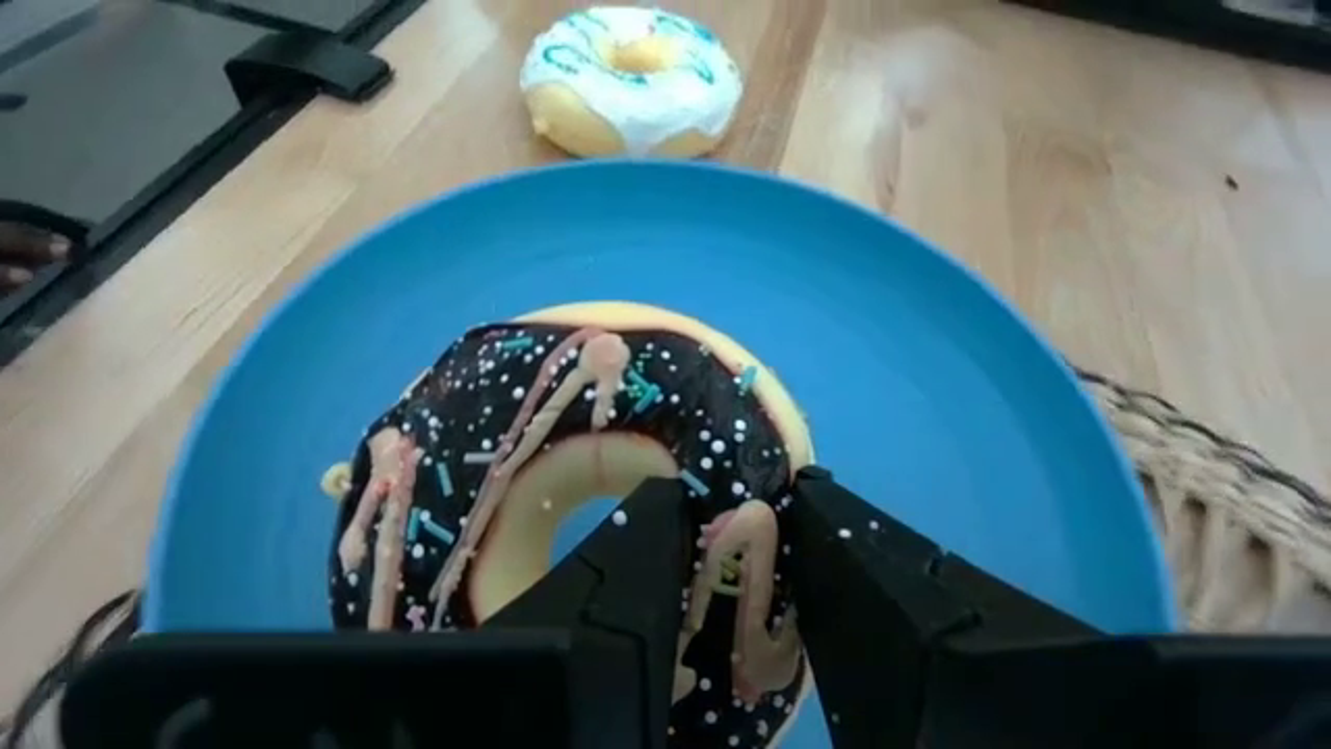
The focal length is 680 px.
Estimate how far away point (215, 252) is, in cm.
20.7
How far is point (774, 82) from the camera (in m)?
0.307
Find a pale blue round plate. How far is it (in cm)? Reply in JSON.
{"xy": [959, 427], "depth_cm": 16.9}
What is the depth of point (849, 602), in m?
0.078
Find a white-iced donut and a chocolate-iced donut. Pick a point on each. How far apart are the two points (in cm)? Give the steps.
White-iced donut: at (631, 73), depth ≈ 24.7 cm
Chocolate-iced donut: at (589, 396), depth ≈ 9.8 cm
Gap in the image plane ≈ 11.5 cm
Depth gap = 24.7 - 9.8 = 14.9 cm
Total distance = sqrt(gap in the image plane^2 + depth gap^2) = sqrt(11.5^2 + 14.9^2) = 18.8 cm
